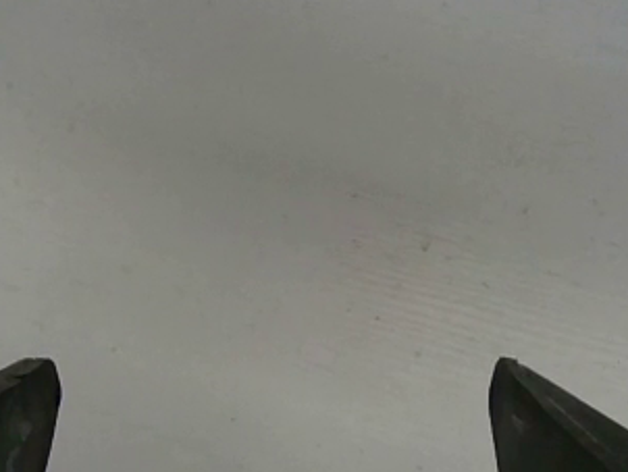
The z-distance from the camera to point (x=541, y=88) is 37.7 centimetres.
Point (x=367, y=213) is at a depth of 37.5 centimetres.
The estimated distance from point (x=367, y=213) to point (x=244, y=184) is 5.9 centimetres.
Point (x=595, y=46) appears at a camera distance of 37.9 centimetres.
